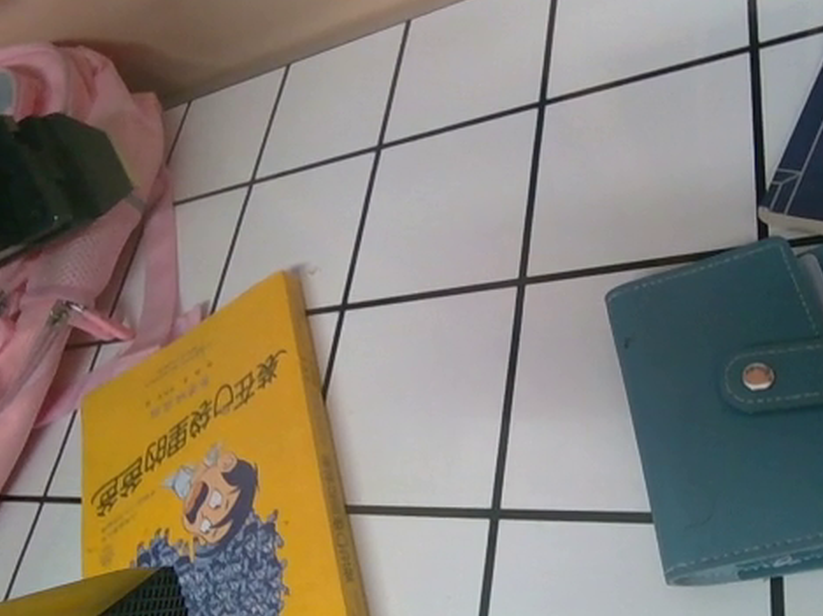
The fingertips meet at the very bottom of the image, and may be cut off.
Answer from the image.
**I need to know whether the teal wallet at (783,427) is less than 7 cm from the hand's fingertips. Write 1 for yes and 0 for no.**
0

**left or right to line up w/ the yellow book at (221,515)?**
left

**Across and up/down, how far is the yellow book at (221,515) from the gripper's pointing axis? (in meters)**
left 0.127 m, down 0.133 m

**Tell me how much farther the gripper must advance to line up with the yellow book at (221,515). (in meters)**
0.174 m

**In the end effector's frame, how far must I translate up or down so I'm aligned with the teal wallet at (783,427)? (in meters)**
down 0.044 m

